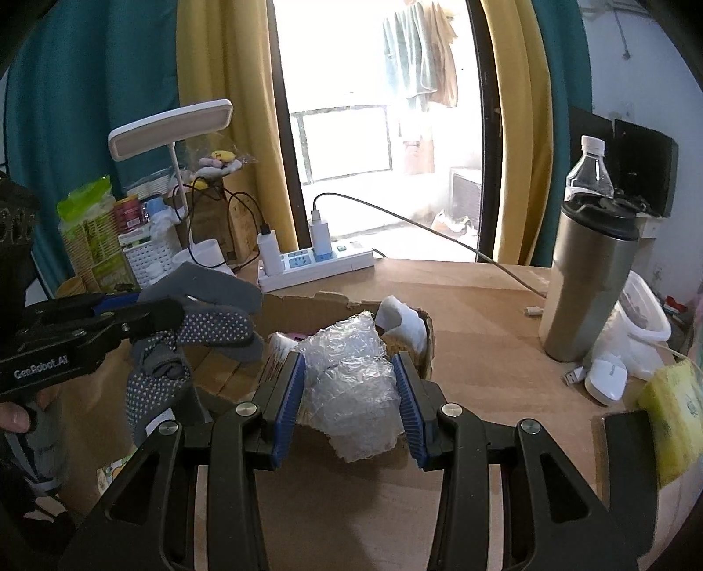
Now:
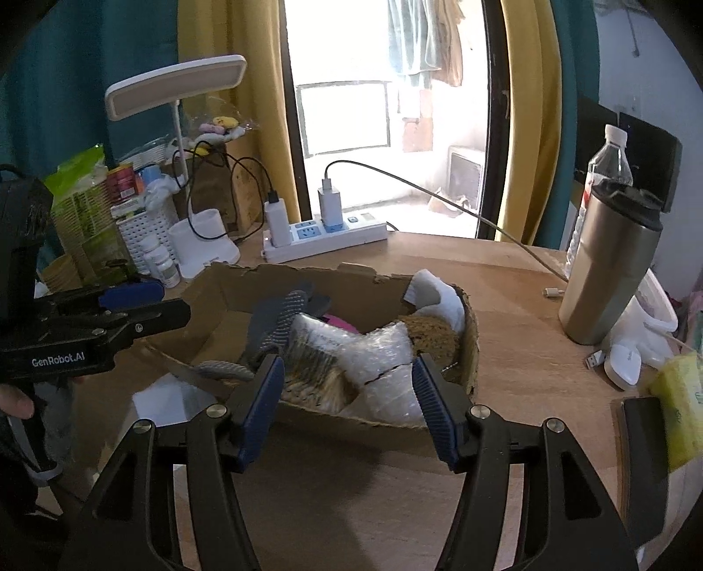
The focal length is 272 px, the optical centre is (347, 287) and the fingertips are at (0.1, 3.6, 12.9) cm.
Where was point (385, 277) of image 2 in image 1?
[356, 303]
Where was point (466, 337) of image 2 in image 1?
[427, 356]
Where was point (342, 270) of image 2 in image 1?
[318, 298]
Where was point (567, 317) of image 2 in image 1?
[545, 335]
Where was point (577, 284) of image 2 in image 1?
[553, 301]
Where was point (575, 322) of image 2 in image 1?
[553, 339]
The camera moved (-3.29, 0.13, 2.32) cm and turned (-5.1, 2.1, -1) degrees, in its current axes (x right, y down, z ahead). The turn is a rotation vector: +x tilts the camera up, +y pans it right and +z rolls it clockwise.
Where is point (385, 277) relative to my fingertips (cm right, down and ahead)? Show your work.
Match in image 1: (356, 303)
Lens distortion: small
Without the rotation = (356, 303) rotated by (5.1, -2.1, 1) degrees = (346, 279)
Disparity in x = 346 - 385 = -39 px
Pixels from centre = 346 - 347 = -1 px
Depth = (focal length * move right - pixels from centre * move ahead) / disparity = (272 * (-3.29) - (-1) * 2.32) / (-39) = (-894.88 - (-2.32)) / (-39) = -892.56 / (-39) = 22.9 cm
Right of the camera = (x - centre x) * depth / focal length = (385 - 347) * 22.9 / 272 = 3.2 cm
Down from the camera = (y - centre y) * depth / focal length = (277 - 287) * 22.9 / 272 = -0.8 cm
From the fingertips = (right, down, depth) - fingertips = (3.2, -0.8, 22.9) - (0.1, 3.6, 12.9) = (3.1, -4.4, 10.0) cm
Would closing now pinch that exact spot? no
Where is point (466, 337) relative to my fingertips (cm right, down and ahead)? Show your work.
Match in image 1: (427, 356)
Lens distortion: too large to triangulate
Depth: about 17.8 cm
Right of the camera: about 8.5 cm
Down from the camera: about 3.6 cm
From the fingertips = (right, down, depth) - fingertips = (8.5, 3.6, 17.8) - (0.1, 3.6, 12.9) = (8.4, 0.0, 4.9) cm
Would closing now pinch that exact spot? no
